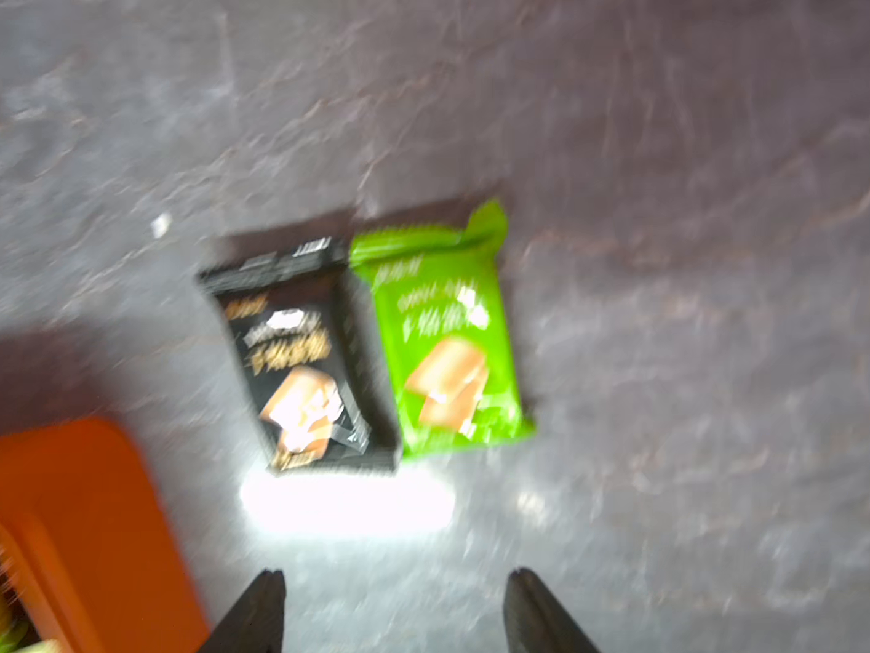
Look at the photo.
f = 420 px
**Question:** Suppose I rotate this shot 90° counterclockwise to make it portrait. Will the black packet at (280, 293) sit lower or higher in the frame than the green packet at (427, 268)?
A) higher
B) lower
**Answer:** B

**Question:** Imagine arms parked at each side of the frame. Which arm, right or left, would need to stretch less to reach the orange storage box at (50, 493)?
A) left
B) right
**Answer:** A

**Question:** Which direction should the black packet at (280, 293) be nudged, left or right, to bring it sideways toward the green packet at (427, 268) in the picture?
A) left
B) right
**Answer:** B

